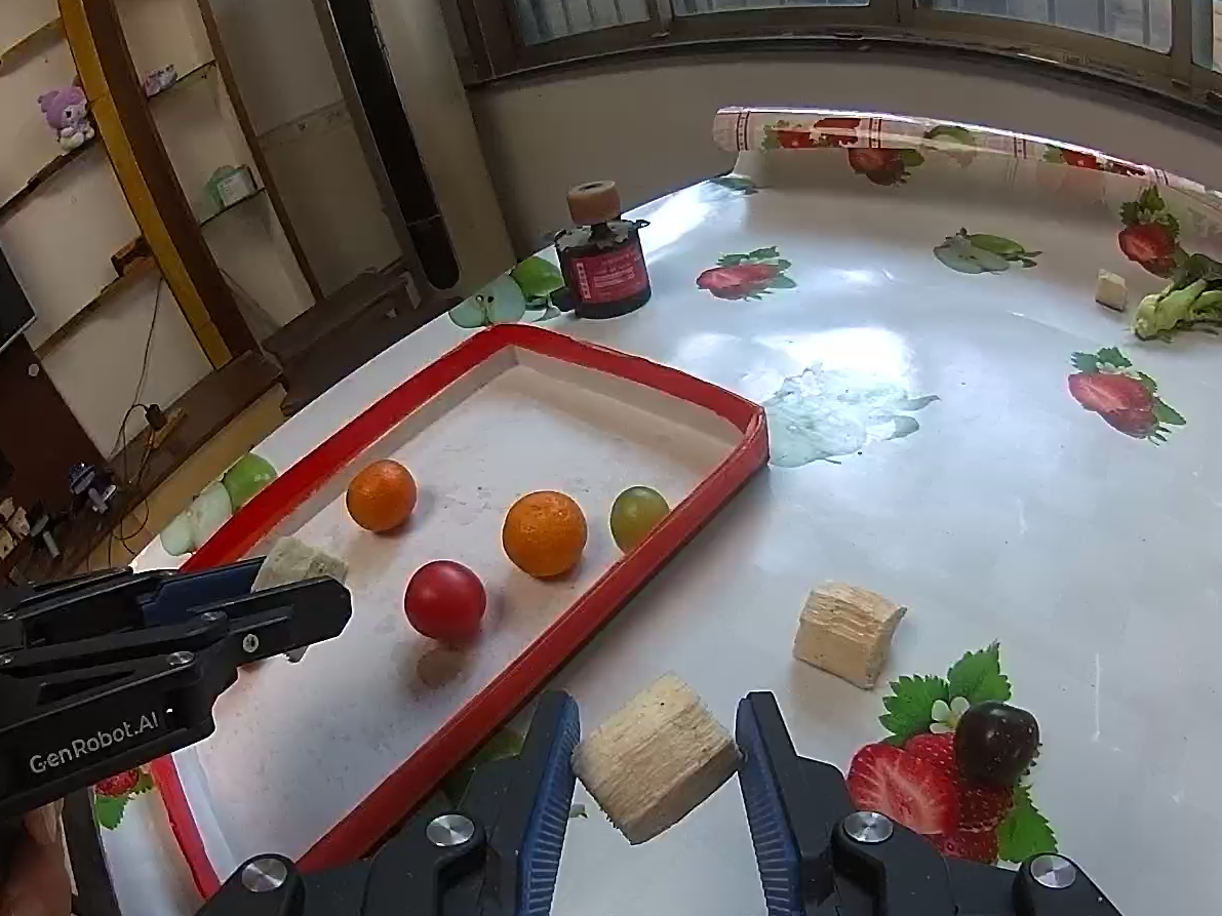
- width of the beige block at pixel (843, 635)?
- ~0.031 m
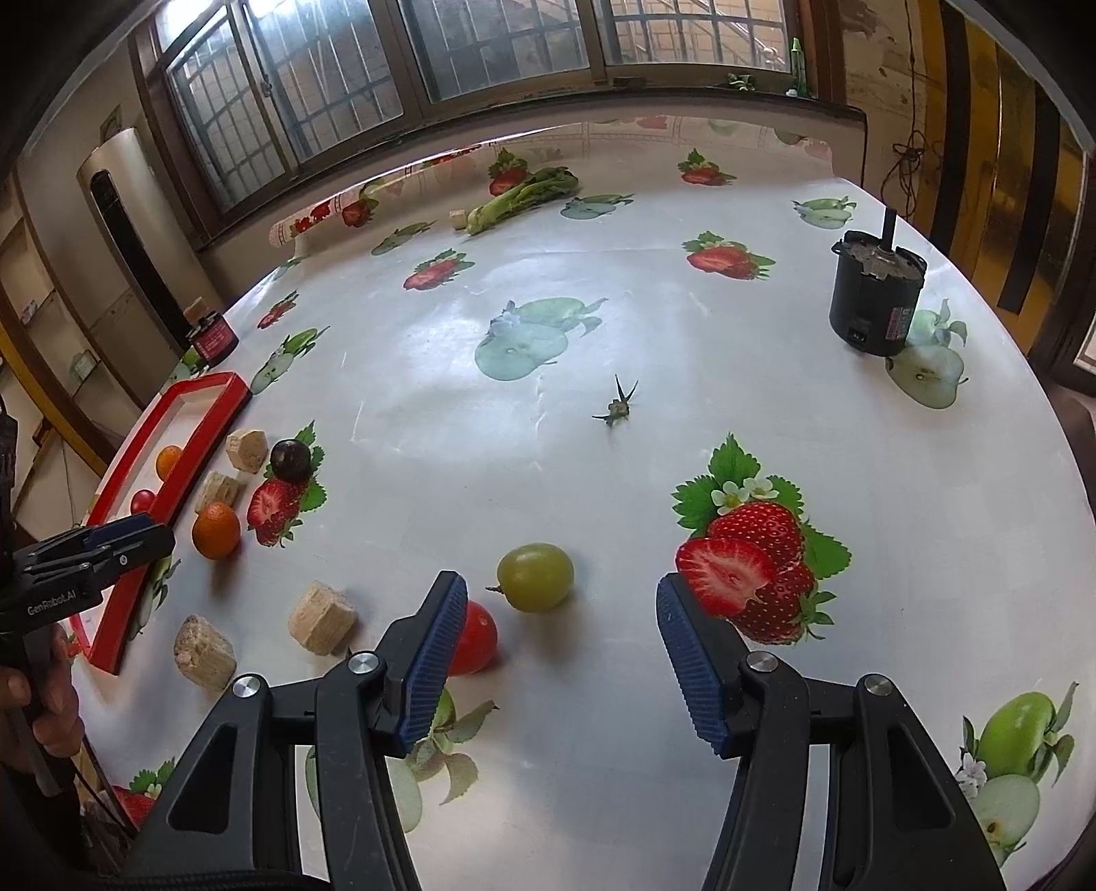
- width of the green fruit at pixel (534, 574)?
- ~0.026 m
